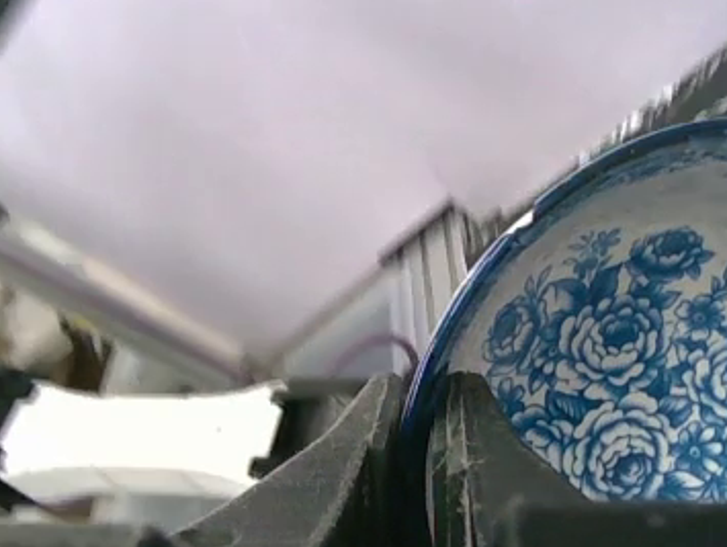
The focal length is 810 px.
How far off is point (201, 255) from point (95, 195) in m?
0.109

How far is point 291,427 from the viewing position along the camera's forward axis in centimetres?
46.8

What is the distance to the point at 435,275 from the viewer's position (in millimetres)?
723

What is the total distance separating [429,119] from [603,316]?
55.1 centimetres

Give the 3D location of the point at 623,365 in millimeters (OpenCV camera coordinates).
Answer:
(57, 20, 169)

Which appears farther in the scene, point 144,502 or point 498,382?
point 144,502

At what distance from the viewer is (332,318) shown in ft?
2.726

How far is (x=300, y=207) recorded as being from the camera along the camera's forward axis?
0.764 m

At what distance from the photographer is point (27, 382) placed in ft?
1.851

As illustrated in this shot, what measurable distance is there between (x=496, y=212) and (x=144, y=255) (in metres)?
0.342

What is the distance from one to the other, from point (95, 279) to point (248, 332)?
0.533ft

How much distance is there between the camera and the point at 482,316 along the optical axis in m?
0.148

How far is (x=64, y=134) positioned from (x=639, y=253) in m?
0.652

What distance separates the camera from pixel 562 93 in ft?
2.214

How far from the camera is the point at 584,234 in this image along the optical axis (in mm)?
152

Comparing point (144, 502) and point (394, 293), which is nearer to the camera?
point (144, 502)

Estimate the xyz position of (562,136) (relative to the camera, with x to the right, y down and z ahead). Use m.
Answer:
(0.177, -0.122, 0.702)

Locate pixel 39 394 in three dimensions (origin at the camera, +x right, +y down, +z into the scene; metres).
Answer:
(-0.209, 0.079, 0.554)

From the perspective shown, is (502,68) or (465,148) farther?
(465,148)

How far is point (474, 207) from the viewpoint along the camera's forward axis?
2.470 feet

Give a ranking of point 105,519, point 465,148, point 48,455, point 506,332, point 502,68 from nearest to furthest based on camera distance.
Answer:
point 506,332, point 48,455, point 105,519, point 502,68, point 465,148

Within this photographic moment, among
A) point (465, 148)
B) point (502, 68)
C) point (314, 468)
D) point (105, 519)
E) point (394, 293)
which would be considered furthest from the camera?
point (394, 293)

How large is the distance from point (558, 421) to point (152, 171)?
62.9cm
